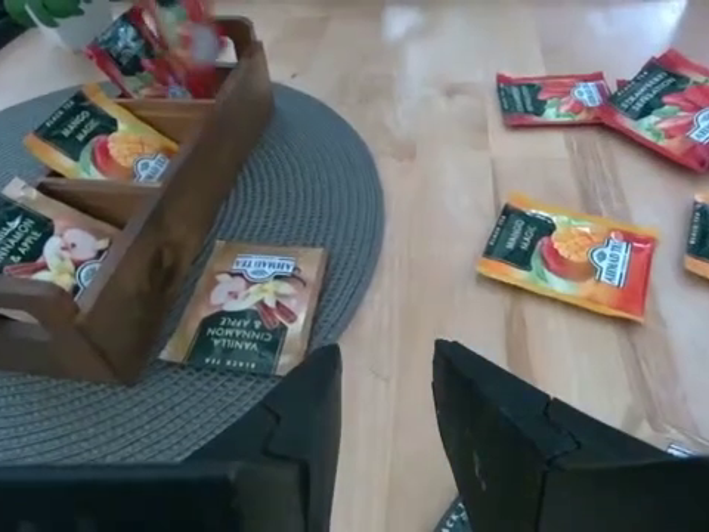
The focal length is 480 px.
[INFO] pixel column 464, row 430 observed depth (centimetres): 8.5
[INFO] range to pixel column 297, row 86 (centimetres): 38.8
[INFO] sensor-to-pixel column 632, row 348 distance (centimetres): 20.7
